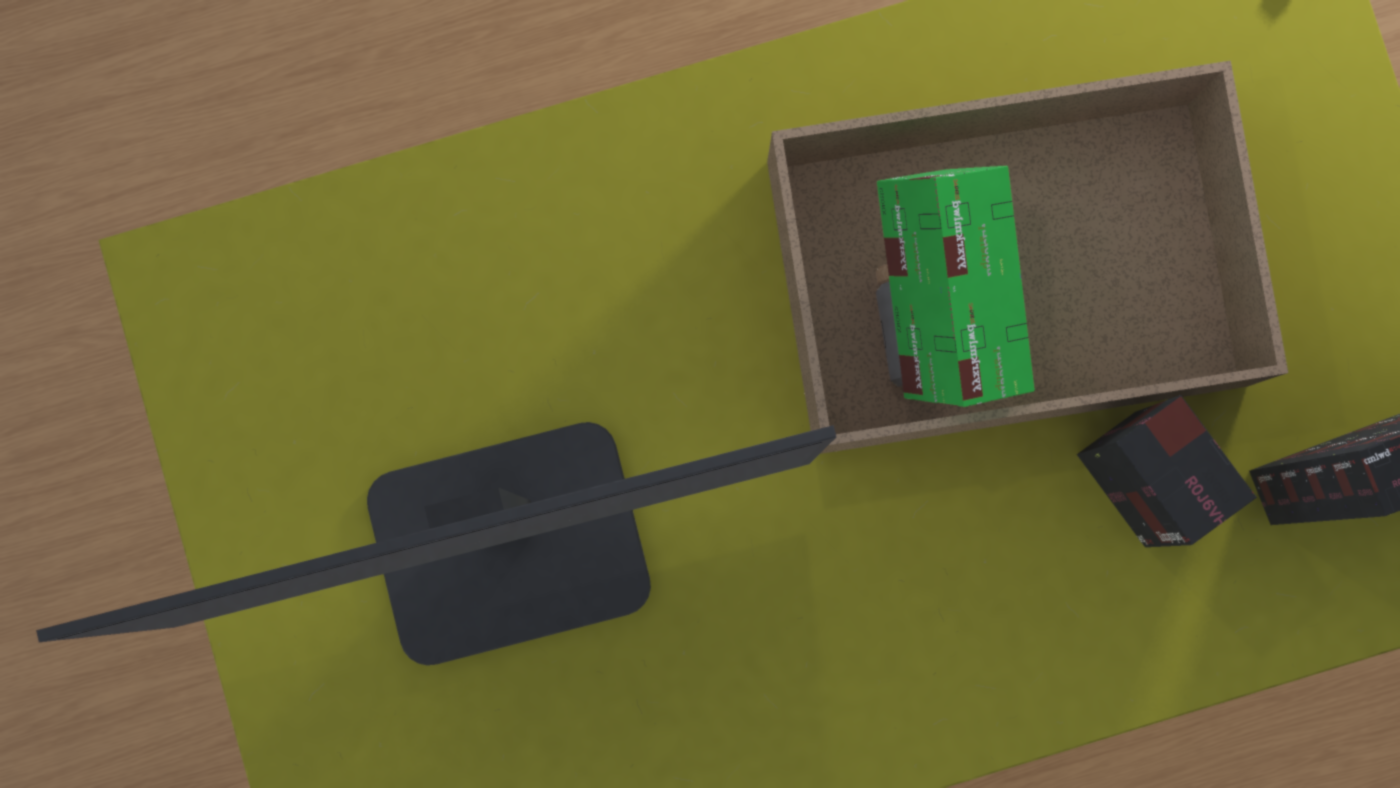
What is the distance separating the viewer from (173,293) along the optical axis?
1.711 meters

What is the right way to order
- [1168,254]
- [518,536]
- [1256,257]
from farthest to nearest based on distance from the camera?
[1168,254], [1256,257], [518,536]

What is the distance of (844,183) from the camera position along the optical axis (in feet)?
5.630

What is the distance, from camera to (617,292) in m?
1.711

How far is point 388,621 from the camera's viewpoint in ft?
5.530

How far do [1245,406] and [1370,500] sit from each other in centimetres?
28.4

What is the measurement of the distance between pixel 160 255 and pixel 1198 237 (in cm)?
90.6

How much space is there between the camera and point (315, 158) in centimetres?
239.7

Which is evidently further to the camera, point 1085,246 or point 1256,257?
point 1085,246

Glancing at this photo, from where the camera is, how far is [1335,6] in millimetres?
1733

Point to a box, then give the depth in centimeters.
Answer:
(956, 285), 152.5 centimeters

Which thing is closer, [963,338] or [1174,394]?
[963,338]

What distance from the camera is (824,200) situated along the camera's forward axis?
1715 mm

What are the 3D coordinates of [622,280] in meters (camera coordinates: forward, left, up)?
(1.712, 0.068, 0.099)

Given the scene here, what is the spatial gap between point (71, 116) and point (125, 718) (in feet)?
2.407

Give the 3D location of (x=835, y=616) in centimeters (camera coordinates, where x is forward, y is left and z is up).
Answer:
(168.6, -11.6, -19.1)

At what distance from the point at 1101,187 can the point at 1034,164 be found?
62 mm

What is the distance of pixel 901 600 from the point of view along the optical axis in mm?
1687
